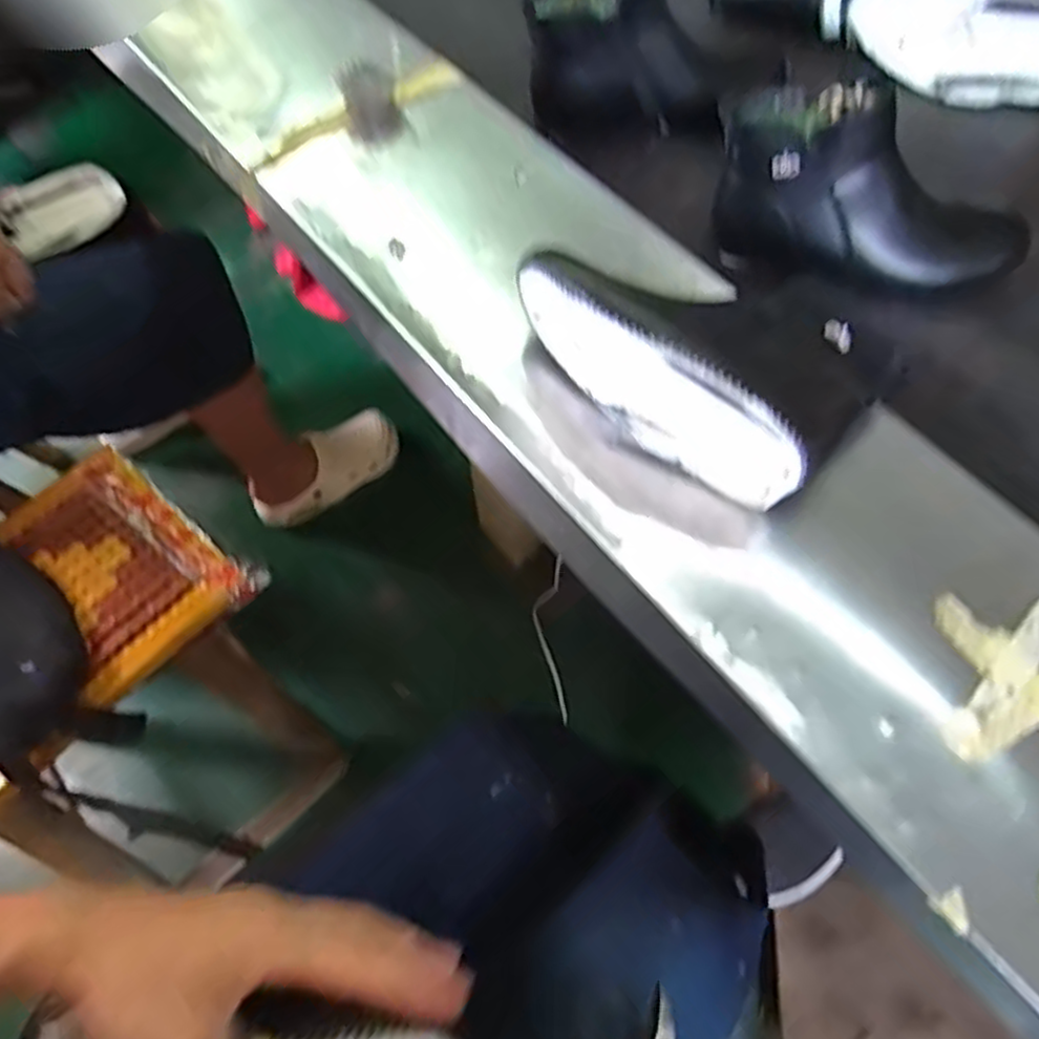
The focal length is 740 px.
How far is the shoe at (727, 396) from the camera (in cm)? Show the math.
Edges: (517, 269), (852, 428)
True size across the view ~ 25.1 cm
Size in pixels = sqrt((852 - 517)**2 + (428 - 269)**2) = 371 px
Distance from the camera = focal length * true size / size in pixels = 740 * 25.1 / 371 = 50.1 cm
